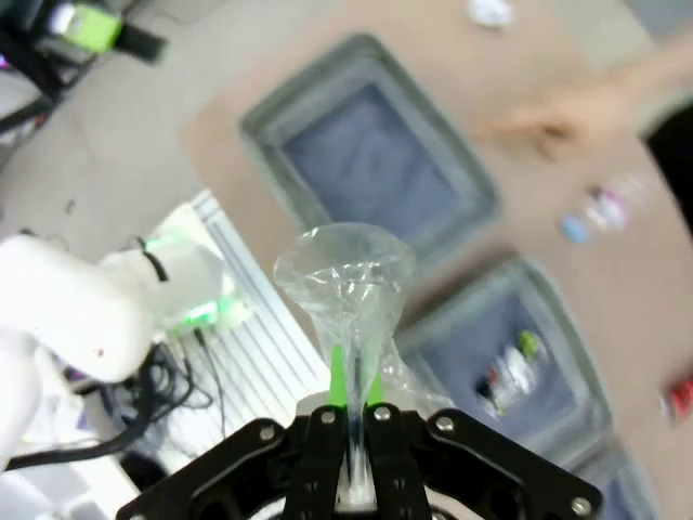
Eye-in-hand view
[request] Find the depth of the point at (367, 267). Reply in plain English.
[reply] 153mm.
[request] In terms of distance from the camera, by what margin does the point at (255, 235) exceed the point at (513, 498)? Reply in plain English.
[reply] 483mm farther.
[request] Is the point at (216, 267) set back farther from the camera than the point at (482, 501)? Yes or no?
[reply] yes
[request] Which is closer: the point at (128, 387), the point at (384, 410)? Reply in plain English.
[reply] The point at (384, 410) sits closer.
